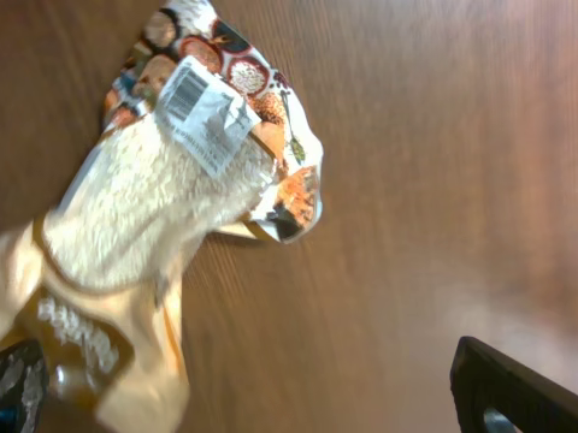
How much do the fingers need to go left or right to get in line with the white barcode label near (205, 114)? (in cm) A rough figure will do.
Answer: The side-to-side move that centers the gripper on the white barcode label near (205, 114) is 2 cm left.
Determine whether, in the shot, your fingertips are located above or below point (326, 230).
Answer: The fingertips appear below point (326, 230) in the shot.
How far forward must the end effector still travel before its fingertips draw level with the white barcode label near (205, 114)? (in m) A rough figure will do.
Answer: The forward distance from the fingertips along the gripper's pointing direction to the white barcode label near (205, 114) is 0.12 m.
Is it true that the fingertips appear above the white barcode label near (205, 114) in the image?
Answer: No.
